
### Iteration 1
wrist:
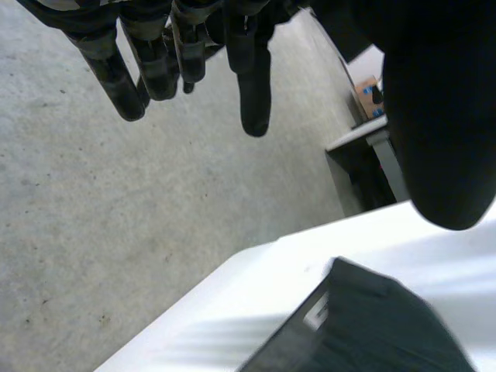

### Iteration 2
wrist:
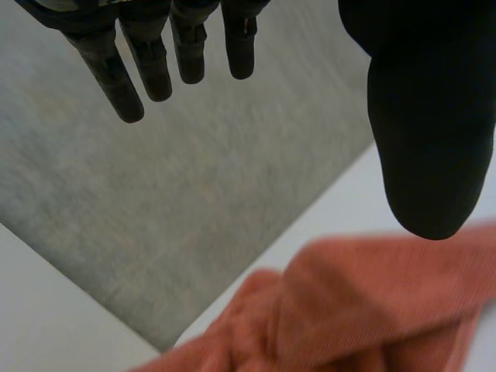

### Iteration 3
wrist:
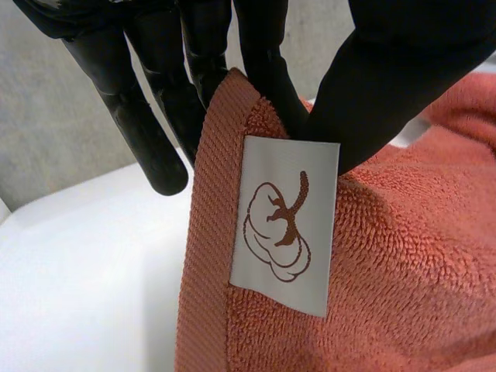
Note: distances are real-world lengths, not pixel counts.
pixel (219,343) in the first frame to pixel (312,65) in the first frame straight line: 197.6 cm
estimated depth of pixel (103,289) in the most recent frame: 27.6 cm
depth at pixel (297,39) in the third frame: 67.3 cm
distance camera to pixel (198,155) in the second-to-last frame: 51.6 cm
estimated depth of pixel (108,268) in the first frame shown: 68.4 cm
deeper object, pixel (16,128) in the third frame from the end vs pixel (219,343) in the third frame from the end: pixel (16,128) in the third frame from the end
